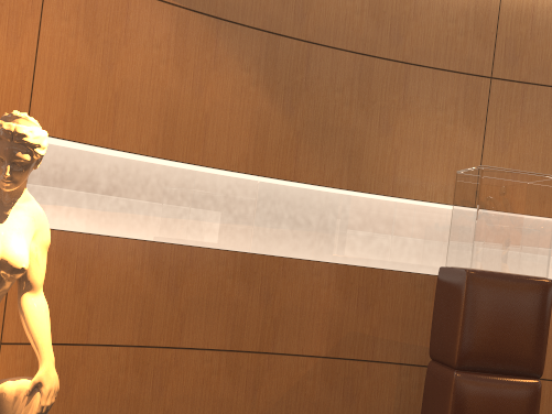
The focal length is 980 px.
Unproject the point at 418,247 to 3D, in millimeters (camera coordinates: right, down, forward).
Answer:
(795, 225, 5425)

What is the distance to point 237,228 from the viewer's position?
5057 millimetres

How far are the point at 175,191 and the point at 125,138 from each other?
0.38 m

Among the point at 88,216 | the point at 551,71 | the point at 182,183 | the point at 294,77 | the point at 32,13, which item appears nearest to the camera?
the point at 32,13

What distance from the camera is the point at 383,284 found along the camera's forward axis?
5372 millimetres

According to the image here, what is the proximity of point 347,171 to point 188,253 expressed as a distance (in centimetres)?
101

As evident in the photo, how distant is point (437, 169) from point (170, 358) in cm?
183

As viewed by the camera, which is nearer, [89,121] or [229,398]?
[89,121]

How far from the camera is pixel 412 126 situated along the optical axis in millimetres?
5429

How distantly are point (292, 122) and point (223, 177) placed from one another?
19.7 inches

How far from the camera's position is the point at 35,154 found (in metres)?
3.42

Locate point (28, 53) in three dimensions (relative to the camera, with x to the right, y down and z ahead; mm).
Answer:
(-1054, -652, 4273)

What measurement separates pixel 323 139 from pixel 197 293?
1080 millimetres

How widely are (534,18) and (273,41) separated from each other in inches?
61.1

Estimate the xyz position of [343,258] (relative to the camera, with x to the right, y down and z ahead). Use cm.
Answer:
(37, 28, 531)

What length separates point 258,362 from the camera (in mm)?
5118

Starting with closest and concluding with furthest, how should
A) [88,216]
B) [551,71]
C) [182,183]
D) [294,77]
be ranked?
1. [88,216]
2. [182,183]
3. [294,77]
4. [551,71]

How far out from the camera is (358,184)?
5.34 metres

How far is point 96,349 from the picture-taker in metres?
4.61

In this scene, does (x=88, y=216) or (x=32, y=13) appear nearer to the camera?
(x=32, y=13)

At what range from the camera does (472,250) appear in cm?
463

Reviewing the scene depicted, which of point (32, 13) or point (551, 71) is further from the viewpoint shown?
point (551, 71)

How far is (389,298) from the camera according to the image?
5.38 metres
